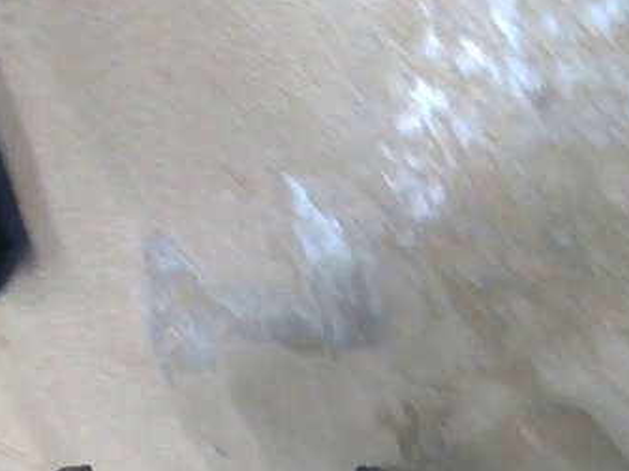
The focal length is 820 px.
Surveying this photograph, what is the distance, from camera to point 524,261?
5.11 inches

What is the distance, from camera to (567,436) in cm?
13.4

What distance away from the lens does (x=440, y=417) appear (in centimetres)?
14.5

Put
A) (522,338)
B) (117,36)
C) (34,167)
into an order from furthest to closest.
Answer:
(34,167), (117,36), (522,338)

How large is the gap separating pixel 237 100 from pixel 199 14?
1.7 centimetres

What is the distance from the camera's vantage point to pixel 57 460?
8.06 inches

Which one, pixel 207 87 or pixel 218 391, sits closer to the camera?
pixel 207 87

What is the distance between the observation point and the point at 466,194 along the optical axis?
131 millimetres

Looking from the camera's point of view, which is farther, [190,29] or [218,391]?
[218,391]

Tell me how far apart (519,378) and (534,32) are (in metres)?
0.054

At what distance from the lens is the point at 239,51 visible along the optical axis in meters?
0.144

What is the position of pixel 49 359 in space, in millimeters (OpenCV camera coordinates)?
(-65, 31, 194)

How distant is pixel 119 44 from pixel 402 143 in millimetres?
61

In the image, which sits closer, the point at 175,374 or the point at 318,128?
the point at 318,128

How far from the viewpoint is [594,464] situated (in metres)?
0.133

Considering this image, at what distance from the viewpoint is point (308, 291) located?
0.495 feet

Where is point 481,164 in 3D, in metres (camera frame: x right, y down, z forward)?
(0.025, -0.011, 0.129)

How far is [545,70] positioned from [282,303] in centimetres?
6.3

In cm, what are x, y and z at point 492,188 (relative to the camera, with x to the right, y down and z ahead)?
(2.7, -0.7, 12.9)

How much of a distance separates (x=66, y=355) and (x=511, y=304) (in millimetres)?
109

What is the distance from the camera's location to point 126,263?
17.2 centimetres

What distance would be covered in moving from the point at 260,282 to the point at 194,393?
3.4 centimetres

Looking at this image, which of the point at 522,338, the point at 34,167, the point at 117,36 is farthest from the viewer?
the point at 34,167
